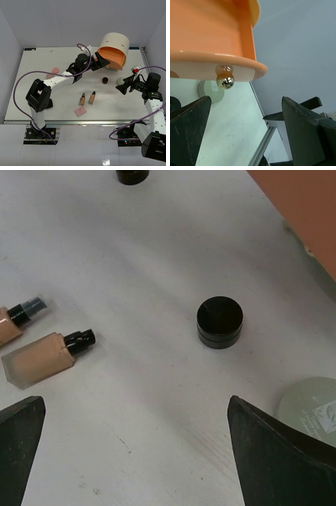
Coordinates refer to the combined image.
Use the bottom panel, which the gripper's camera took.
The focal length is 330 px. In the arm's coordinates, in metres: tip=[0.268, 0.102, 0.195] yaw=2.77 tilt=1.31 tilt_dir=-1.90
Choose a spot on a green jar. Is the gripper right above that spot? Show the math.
Green jar: pixel (326, 414)
Spot straight below the gripper: (170, 463)
Offset right in the image ≈ 0.136 m
Offset up in the image ≈ 0.034 m
Image right, in the arm's axes = (cos(yaw), sin(yaw)) = (cos(2.77), sin(2.77)) = (-0.932, 0.363)
Image up, in the arm's axes = (-sin(yaw), cos(yaw)) = (-0.363, -0.932)
Move = offset right × image right + offset up × image up = 0.136 × (-0.932, 0.363) + 0.034 × (-0.363, -0.932) = (-0.139, 0.018) m
Target = tip + move = (0.268, 0.102) + (-0.139, 0.018) = (0.129, 0.120) m
Distance to move = √((-0.139)² + 0.018²) = 0.140 m
Lined up (within 0.02 m)? 0.140 ≥ 0.02, so no
